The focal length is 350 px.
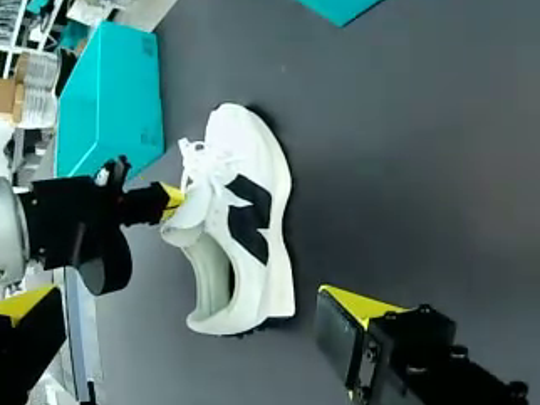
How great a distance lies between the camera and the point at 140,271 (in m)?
0.71

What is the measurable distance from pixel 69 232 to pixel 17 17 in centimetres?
381.7

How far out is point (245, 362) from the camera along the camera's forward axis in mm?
468

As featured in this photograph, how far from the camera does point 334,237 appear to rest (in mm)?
382

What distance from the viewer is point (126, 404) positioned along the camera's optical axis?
75.8 centimetres

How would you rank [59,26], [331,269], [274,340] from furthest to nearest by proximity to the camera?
[59,26] → [274,340] → [331,269]

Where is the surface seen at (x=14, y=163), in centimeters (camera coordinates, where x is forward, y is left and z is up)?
(342.3, 305.6, 40.9)

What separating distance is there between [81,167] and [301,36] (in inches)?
19.85

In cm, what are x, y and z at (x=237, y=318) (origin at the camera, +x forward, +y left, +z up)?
(37.4, 3.2, -12.8)

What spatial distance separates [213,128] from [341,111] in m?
0.17

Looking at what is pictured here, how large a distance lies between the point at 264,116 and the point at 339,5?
184 mm

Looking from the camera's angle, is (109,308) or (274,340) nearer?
(274,340)

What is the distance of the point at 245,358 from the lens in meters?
0.47

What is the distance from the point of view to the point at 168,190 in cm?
38.1

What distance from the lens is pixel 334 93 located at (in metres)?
0.39

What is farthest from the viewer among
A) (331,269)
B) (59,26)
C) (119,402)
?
(59,26)

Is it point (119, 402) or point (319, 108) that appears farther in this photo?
point (119, 402)

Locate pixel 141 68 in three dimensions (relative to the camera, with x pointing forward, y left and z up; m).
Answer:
(0.657, 0.260, 0.279)

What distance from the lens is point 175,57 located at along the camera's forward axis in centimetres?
64.0

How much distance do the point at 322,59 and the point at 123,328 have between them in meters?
0.73

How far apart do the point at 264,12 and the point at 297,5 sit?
0.07 metres

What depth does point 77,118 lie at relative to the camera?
884 mm

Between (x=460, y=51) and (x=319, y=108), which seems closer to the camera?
(x=460, y=51)
